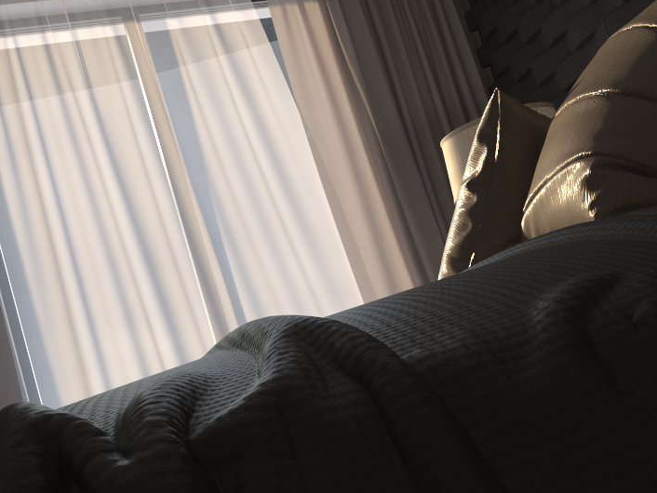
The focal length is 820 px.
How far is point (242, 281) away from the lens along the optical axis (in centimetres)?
374

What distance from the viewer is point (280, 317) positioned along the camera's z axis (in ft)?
1.70

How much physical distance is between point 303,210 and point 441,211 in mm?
673

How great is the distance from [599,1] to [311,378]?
292 centimetres

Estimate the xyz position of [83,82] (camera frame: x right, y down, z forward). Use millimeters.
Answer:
(-1072, -723, 3766)

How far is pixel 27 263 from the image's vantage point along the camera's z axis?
3.50 meters

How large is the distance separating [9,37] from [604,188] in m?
3.22

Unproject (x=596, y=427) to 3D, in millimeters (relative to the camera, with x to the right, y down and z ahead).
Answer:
(123, 83, 363)

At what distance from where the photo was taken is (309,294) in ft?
12.4

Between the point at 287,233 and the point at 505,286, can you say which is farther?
the point at 287,233

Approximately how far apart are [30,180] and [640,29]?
9.39 feet

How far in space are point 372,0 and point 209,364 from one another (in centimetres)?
384

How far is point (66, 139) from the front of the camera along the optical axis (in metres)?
3.65

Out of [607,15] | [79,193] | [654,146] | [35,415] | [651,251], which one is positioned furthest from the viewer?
[79,193]

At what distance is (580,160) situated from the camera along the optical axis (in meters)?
1.19

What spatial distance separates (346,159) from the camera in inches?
156

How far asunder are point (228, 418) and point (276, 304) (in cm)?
336

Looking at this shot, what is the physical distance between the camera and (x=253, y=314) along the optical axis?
3729 millimetres

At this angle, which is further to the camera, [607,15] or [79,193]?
[79,193]

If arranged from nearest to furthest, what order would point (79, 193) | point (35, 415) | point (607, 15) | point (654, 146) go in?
1. point (35, 415)
2. point (654, 146)
3. point (607, 15)
4. point (79, 193)

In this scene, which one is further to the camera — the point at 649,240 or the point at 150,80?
the point at 150,80

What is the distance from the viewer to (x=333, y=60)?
4013 mm

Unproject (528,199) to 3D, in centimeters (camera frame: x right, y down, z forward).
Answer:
(36, -8, 144)
